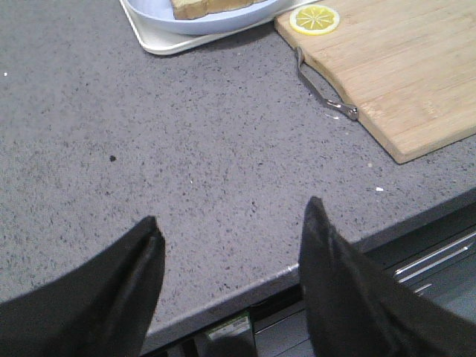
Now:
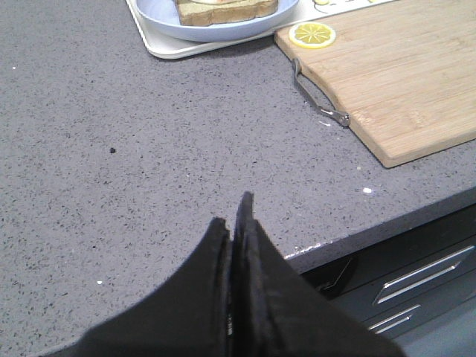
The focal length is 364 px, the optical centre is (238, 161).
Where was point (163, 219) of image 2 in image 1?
[169, 229]
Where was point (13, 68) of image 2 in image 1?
[5, 74]
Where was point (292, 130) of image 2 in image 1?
[298, 126]
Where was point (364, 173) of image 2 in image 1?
[376, 170]
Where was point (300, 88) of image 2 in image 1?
[304, 80]
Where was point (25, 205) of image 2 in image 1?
[27, 221]
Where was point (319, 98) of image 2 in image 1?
[325, 89]
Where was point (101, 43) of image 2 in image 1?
[94, 41]
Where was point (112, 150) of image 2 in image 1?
[112, 158]
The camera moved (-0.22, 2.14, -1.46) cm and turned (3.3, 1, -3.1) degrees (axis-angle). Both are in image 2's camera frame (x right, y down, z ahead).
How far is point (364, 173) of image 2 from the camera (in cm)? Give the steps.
Same point in image 1: (376, 170)
Lens distortion: small
Without the rotation = (376, 170) rotated by (-3.3, -1, 3.1) degrees = (368, 198)
Disparity in y = 198 − 173 = 25 px
Pixels from centre = 198 − 161 = 37 px
Depth = (focal length × move down − pixels from centre × move ahead) / disparity = (364 × 2.14 − 37 × (-1.46)) / 25 = (778.96 − (-54.02)) / 25 = 832.98 / 25 = 33.3 cm
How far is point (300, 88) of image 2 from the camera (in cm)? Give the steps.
Same point in image 1: (304, 80)
Lens distortion: small
Without the rotation = (304, 80) rotated by (-3.3, -1, 3.1) degrees = (300, 105)
Disparity in y = 105 − 88 = 17 px
Pixels from centre = 105 − 161 = -56 px
Depth = (focal length × move down − pixels from centre × move ahead) / disparity = (364 × 2.14 − (-56) × (-1.46)) / 17 = (778.96 − 81.76) / 17 = 697.2 / 17 = 41.0 cm
